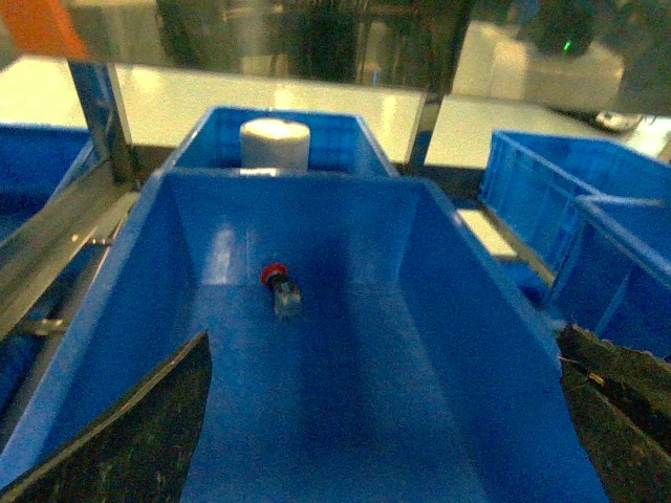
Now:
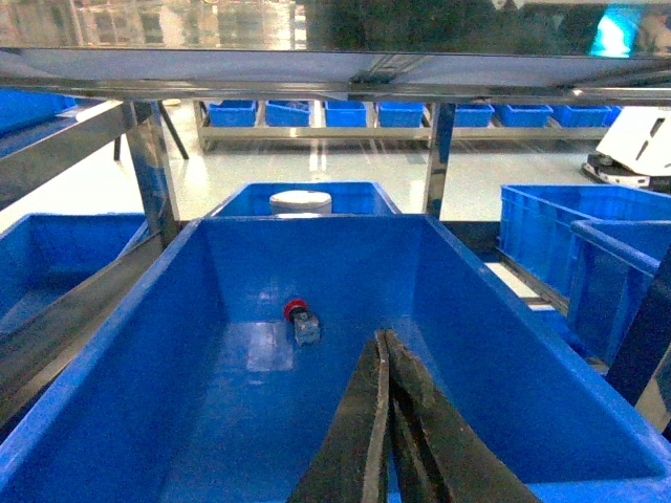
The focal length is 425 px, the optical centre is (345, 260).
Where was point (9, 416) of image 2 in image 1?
out of view
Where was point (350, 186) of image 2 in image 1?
[331, 119]
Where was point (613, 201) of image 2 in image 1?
[600, 158]
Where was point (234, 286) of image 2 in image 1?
[204, 247]
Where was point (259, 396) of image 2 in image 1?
[238, 382]
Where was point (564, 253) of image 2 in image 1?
[554, 219]
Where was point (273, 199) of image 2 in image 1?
[243, 130]
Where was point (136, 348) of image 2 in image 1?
[101, 372]
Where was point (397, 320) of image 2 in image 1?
[382, 287]
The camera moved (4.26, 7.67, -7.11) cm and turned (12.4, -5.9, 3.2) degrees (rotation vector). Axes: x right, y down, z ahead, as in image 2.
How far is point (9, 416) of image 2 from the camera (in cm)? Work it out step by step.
Same point in image 1: out of view, so can't triangulate
Estimated depth ≈ 51.3 cm
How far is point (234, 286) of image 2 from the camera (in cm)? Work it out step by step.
Same point in image 1: (204, 247)
Lens distortion: small
Without the rotation = (204, 247) rotated by (-12.4, 5.9, -3.2) degrees = (251, 346)
Parallax in y = 346 - 286 = 60 px
Pixels from centre = 346 - 260 = 86 px
Depth = (focal length · move down - pixels from centre · move ahead) / parallax = (425 · 7.67 - 86 · (-7.11)) / 60 = (3259.75 - (-611.46)) / 60 = 3871.21 / 60 = 64.5 cm
